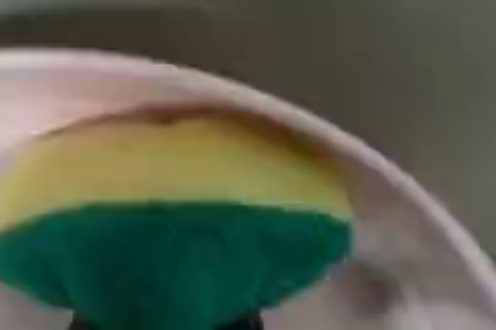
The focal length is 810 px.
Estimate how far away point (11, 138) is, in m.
0.153
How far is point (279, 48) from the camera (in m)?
0.155
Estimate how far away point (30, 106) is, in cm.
15.0
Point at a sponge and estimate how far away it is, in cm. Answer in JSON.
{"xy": [167, 241], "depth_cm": 13.2}
